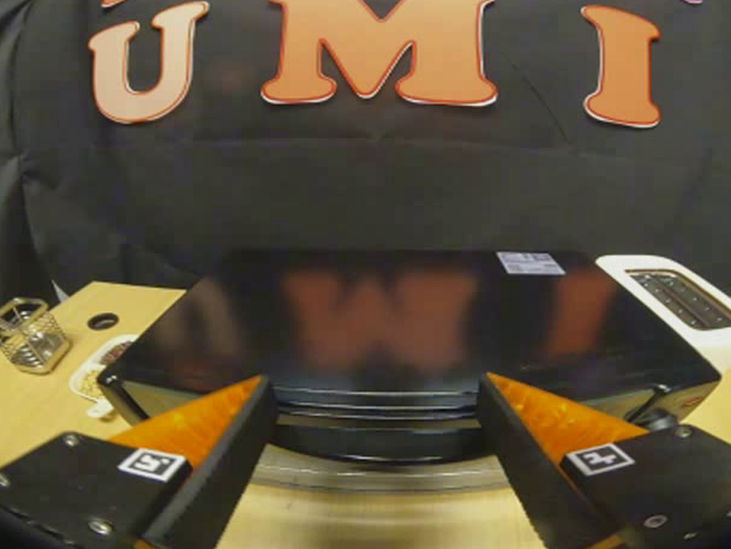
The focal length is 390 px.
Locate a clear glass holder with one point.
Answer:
(29, 334)

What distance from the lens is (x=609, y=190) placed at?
59.3cm

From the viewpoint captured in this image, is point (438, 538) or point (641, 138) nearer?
point (438, 538)

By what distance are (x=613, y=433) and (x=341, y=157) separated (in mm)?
626

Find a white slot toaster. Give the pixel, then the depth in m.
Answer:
(683, 302), 0.319 m

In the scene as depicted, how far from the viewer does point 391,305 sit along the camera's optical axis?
276 millimetres

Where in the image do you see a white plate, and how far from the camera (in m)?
[88, 381], 0.441 m

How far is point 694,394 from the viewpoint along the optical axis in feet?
0.554

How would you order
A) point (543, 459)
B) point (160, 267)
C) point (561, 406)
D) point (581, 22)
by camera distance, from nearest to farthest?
point (543, 459), point (561, 406), point (581, 22), point (160, 267)

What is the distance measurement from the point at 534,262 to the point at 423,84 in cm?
40.6

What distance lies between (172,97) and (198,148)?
13.7 centimetres

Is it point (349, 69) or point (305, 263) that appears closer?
point (305, 263)

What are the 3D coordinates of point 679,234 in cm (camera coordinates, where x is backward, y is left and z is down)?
(-60.1, -63.4, -7.9)

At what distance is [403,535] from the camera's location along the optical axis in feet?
0.850

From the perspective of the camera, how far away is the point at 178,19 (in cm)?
54.1

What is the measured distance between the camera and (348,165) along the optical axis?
0.645 meters

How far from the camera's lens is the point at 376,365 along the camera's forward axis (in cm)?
21.3

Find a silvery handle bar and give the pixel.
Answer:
[379,470]

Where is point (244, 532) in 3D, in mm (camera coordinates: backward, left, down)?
(-254, 105, 258)

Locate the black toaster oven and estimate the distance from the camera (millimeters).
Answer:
[425,317], 259 millimeters

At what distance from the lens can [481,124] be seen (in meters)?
0.578

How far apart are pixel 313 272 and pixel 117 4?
88.2cm
